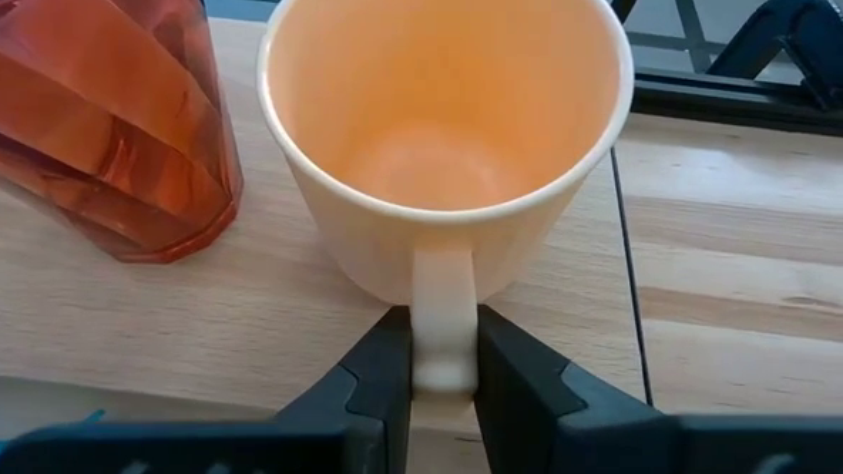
red ribbed cup pixel ... 94,118
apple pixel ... Not visible.
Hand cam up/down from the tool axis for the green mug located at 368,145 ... Not in view.
